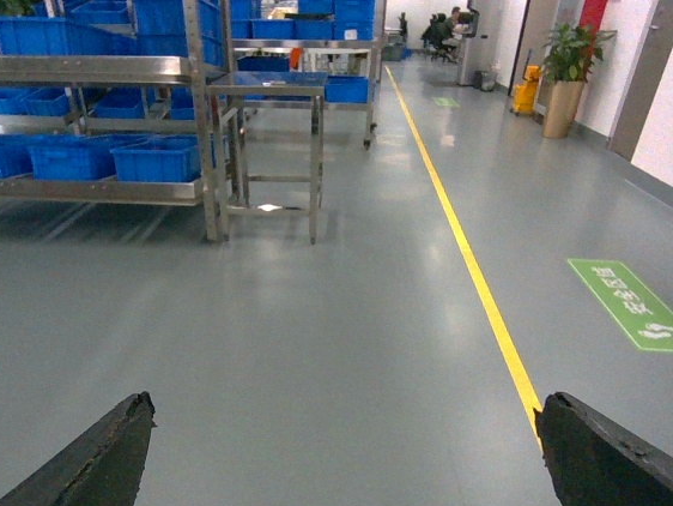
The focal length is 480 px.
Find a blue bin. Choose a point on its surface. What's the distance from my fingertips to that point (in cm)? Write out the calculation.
Where the fingertips would meet: pixel (339, 407), depth ≈ 10.1 cm
Blue bin: pixel (158, 158), depth ≈ 223.3 cm
Forward = object depth - fingertip depth = 223.3 - 10.1 = 213.2 cm
Right of the fingertips ≈ -65.1 cm
Down from the fingertips ≈ -67.3 cm
Straight-line distance = √(forward² + right² + down²) = √(213.2² + (-65.1)² + (-67.3)²) = 232.9 cm
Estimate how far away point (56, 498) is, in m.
0.068
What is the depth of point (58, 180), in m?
2.333
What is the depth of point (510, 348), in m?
1.753
